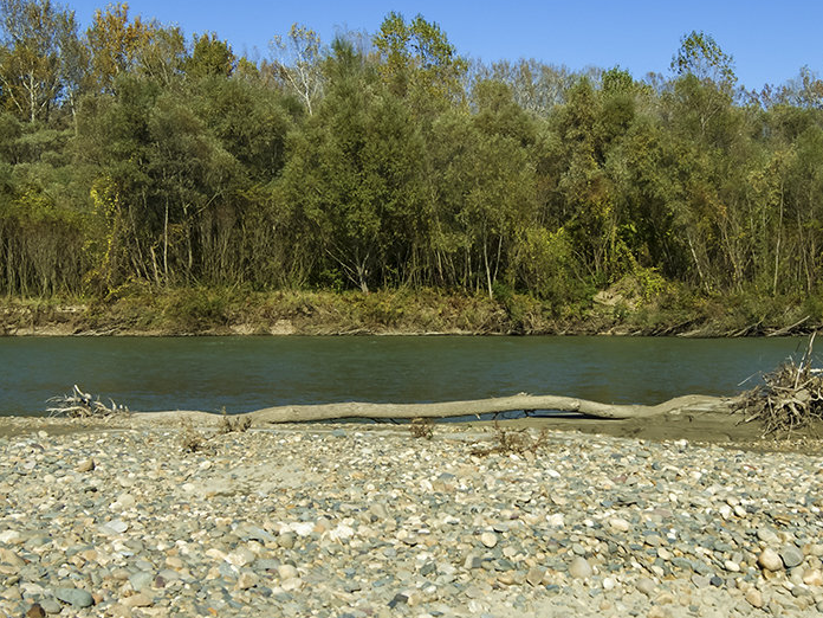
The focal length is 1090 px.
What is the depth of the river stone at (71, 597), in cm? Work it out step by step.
Opposite edges: (55, 597), (93, 598)
Physical span ~ 27.7 cm
Span in pixels = sqrt((93 - 55)**2 + (598 - 597)**2) = 38 px
Distance from the camera = focal length * physical span / span in pixels = 1090 * 27.7 / 38 = 794.6 cm
